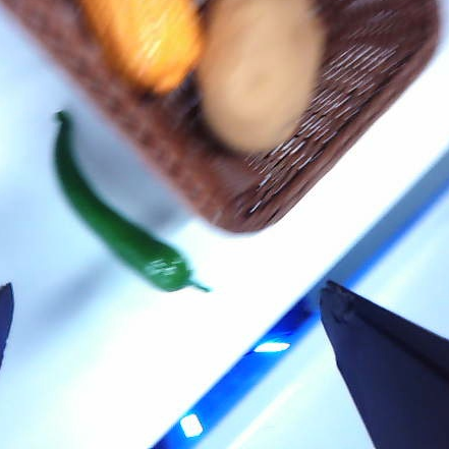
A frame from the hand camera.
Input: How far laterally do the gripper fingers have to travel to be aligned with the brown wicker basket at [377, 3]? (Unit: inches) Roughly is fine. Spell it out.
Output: right by five inches
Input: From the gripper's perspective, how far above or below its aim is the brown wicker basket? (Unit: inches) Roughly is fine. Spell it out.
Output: up by three inches
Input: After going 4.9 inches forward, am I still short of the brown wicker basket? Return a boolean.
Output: true
